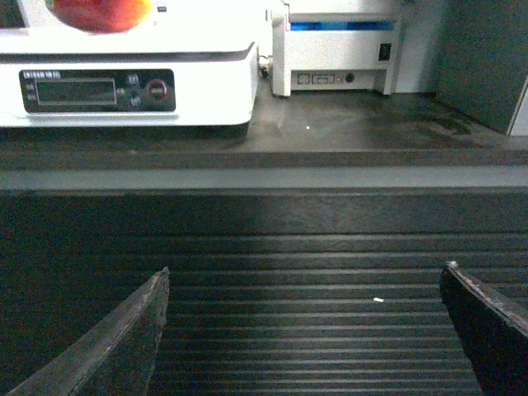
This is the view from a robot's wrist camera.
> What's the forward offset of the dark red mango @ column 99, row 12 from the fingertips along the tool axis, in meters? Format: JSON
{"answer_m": 0.309}
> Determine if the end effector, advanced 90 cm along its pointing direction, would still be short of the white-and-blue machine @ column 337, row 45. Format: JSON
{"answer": false}
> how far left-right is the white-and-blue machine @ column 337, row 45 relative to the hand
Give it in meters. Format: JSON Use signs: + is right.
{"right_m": 0.070}
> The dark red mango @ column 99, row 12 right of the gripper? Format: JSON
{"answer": false}
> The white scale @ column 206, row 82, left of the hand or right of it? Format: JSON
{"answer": "left"}
